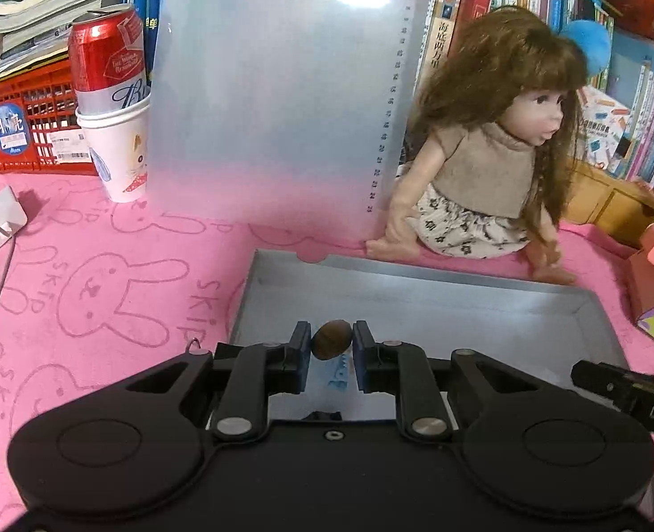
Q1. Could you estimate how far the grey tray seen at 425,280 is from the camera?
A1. About 22.7 cm from the camera.

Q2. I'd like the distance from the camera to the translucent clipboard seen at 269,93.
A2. Approximately 23.8 cm.

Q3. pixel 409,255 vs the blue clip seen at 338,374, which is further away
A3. Farther: pixel 409,255

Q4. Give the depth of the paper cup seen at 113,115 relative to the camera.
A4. The camera is 20.8 cm from the paper cup seen at 113,115.

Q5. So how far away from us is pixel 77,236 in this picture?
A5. Pixel 77,236 sits about 23.7 cm away.

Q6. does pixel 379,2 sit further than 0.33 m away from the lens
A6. No

